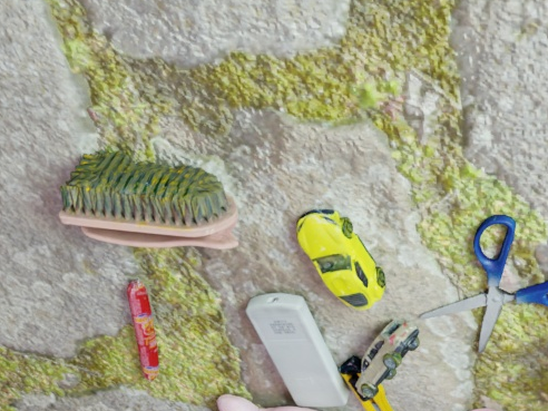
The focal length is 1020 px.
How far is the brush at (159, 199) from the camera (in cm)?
85.6
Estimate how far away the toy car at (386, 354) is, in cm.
95.4
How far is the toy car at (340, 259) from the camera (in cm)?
87.6
